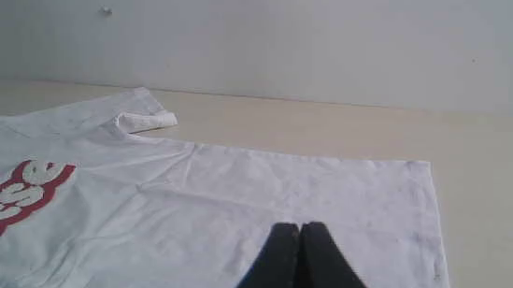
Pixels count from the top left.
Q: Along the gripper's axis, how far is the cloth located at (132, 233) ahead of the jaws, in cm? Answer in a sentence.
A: The remaining forward travel before the fingers are even with the cloth is 27.7 cm.
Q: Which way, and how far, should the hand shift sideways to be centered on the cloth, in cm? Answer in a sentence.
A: The sideways correction needed to align the end effector with the cloth is 15.5 cm left.
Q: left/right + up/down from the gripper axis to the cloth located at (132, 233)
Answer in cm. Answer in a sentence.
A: It's 15.5 cm left and 17.2 cm down in the gripper's frame.
